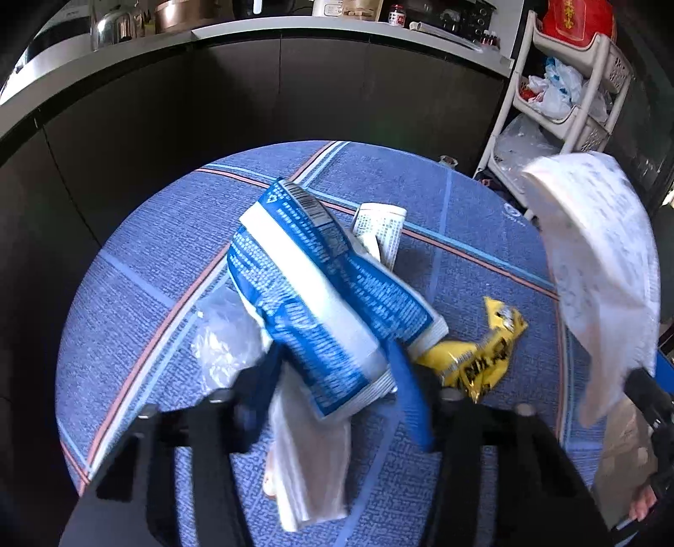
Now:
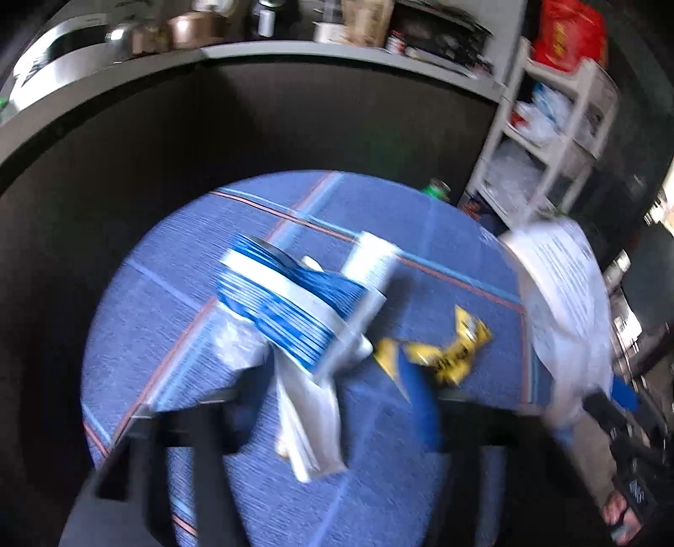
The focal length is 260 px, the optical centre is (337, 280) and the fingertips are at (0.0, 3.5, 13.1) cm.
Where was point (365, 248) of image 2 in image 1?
[372, 218]
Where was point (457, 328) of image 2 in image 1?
[491, 322]
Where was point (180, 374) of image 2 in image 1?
[149, 387]
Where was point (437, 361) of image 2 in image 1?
[473, 362]
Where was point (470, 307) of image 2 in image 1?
[501, 294]
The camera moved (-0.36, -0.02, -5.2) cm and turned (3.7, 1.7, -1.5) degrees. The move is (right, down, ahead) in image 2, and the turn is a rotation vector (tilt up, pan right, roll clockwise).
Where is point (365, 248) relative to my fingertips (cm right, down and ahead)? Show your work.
Match in image 1: (372, 218)
Lens distortion: too large to triangulate
Depth by eye ≈ 20.2 cm
Right of the camera = (x - centre x) × depth / focal length = (365 - 337) × 20.2 / 260 = 2.2 cm
Down from the camera = (y - centre y) × depth / focal length = (248 - 280) × 20.2 / 260 = -2.5 cm
From the fingertips = (right, down, depth) - fingertips = (2.2, -2.5, 20.2) - (0.0, 3.5, 13.1) = (2.2, -6.0, 7.1) cm
Between the fingers? no
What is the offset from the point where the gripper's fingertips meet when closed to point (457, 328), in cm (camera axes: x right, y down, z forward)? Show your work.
Match in image 1: (491, 322)
Lens distortion: too large to triangulate
Depth by eye ≈ 23.3 cm
Right of the camera ≈ 11.7 cm
Down from the camera ≈ 4.8 cm
From the fingertips = (right, down, depth) - fingertips = (11.7, 4.8, 23.3) - (0.0, 3.5, 13.1) = (11.7, 1.3, 10.2) cm
Between the fingers? no
